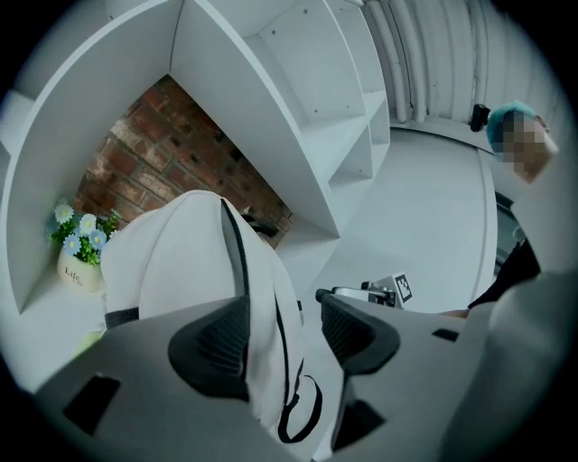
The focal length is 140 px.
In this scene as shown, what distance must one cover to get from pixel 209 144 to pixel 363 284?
1.828 feet

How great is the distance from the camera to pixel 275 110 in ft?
0.547

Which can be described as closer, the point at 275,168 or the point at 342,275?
the point at 275,168

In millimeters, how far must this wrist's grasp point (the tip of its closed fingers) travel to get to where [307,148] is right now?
233

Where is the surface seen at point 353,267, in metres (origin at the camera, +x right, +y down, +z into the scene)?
(0.363, 0.215, 0.717)

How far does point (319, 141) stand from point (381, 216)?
2.177ft

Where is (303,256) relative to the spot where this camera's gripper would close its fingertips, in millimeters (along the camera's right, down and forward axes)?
(51, 58, 441)

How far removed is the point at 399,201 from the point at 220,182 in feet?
3.288

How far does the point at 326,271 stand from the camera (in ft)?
2.572

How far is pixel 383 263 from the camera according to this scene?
64.5 centimetres

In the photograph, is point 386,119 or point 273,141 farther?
point 386,119

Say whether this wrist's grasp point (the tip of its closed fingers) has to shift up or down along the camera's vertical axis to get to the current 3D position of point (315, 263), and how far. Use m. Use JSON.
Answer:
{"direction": "down", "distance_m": 0.077}

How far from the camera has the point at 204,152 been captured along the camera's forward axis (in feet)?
1.114

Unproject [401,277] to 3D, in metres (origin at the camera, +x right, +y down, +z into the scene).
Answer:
(0.225, 0.097, 0.222)

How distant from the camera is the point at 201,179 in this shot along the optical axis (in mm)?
368

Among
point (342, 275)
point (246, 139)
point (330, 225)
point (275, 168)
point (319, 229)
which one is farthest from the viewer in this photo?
point (342, 275)

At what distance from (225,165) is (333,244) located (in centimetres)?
48.3

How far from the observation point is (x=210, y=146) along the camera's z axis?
1.132 feet

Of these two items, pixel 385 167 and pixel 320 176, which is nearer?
pixel 320 176

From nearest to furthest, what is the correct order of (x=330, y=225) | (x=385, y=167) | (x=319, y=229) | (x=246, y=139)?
(x=246, y=139) → (x=330, y=225) → (x=319, y=229) → (x=385, y=167)

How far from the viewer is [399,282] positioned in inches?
8.22

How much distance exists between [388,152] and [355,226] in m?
0.814

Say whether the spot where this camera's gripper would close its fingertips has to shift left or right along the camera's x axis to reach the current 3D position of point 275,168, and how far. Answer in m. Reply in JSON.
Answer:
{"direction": "left", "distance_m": 0.047}

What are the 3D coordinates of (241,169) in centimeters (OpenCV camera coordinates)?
(-16.9, -21.4, 44.4)

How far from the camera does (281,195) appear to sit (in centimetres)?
51.4

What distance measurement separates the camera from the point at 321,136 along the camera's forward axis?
0.364 metres

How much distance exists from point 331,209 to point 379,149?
0.570 meters
